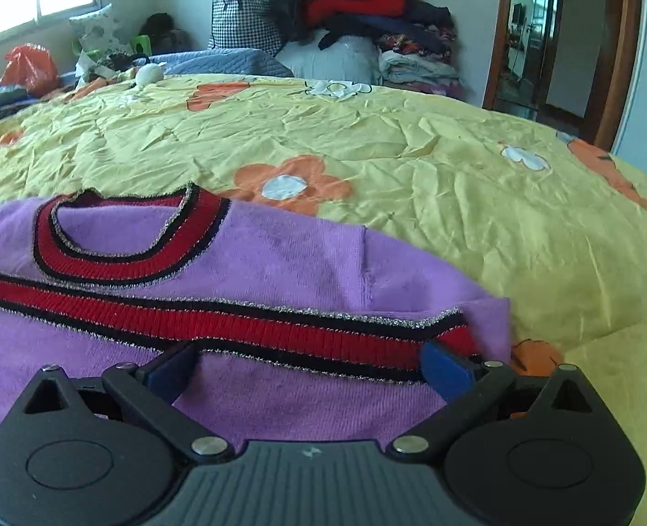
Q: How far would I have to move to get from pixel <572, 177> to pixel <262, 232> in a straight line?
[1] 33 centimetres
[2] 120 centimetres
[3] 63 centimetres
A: [1] 33 centimetres
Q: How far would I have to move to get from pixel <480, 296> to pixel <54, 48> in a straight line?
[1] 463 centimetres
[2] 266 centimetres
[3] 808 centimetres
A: [2] 266 centimetres
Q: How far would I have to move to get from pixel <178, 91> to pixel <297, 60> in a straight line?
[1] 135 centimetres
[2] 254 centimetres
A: [1] 135 centimetres
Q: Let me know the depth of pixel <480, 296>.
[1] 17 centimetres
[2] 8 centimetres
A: [1] 17 centimetres
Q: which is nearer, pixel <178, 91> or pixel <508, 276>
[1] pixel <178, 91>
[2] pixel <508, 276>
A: [2] pixel <508, 276>
